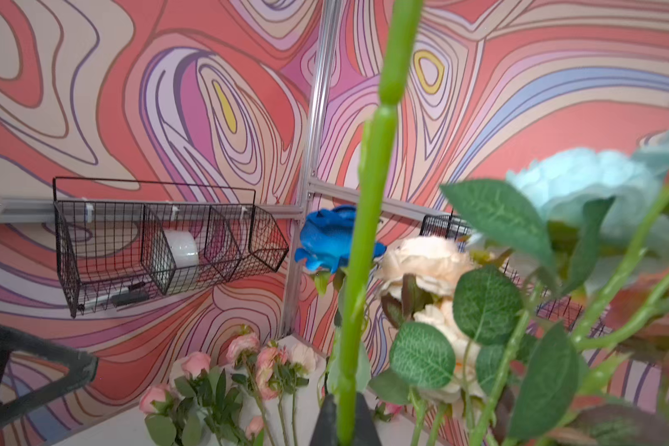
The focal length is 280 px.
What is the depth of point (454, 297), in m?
0.157
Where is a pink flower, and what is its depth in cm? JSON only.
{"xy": [199, 361], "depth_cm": 58.5}
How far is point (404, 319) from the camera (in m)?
0.193
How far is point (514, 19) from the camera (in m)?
0.532
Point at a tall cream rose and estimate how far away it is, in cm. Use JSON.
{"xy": [429, 257], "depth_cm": 19.2}
